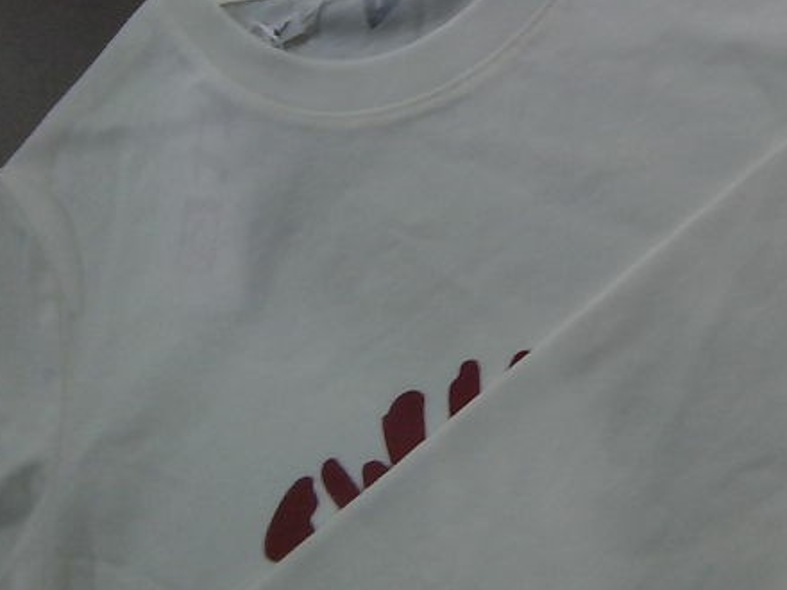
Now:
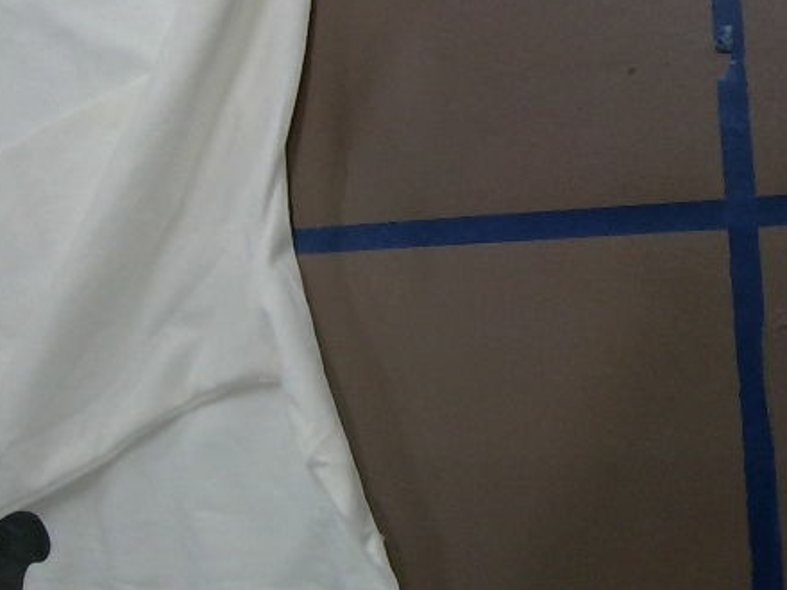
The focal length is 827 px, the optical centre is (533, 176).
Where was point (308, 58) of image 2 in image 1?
out of view
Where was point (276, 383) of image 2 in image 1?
out of view
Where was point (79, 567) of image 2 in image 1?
out of view
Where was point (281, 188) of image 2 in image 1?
out of view
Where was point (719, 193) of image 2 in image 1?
out of view
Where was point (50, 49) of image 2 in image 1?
[713, 78]
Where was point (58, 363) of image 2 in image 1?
out of view
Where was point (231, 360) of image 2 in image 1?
out of view
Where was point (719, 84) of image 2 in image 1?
out of view
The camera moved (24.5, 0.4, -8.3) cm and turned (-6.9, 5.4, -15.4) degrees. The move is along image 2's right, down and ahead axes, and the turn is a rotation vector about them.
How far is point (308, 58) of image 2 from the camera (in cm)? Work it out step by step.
Match in image 1: out of view, so can't triangulate
Depth ~ 32.1 cm
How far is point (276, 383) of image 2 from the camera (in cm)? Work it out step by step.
Match in image 1: out of view, so can't triangulate
Depth ~ 30.5 cm
